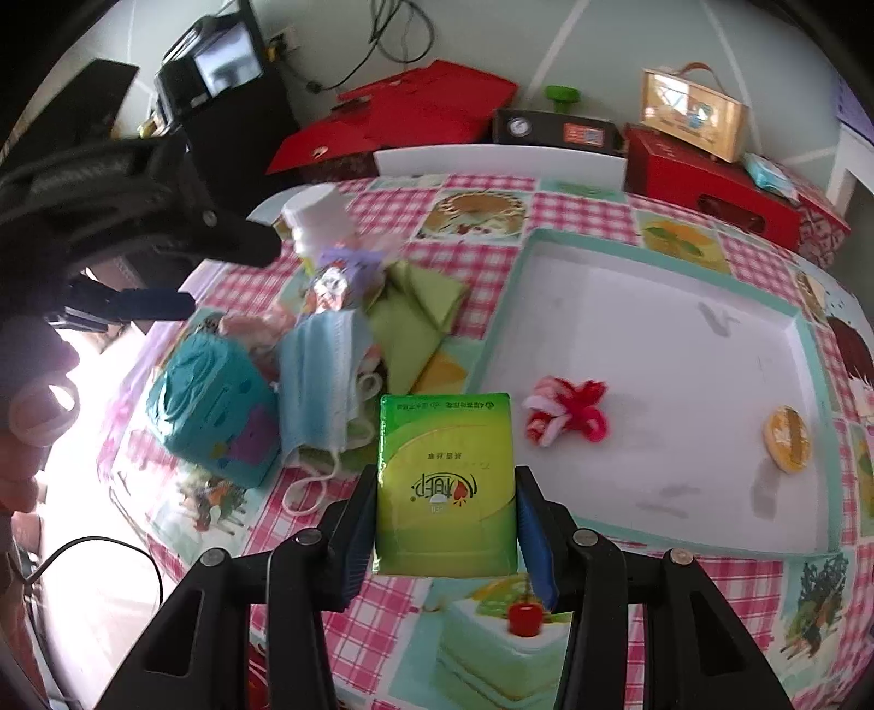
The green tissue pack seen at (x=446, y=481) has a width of 4.3 centimeters.
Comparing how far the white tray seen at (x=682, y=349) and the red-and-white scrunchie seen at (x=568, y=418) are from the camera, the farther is the white tray.
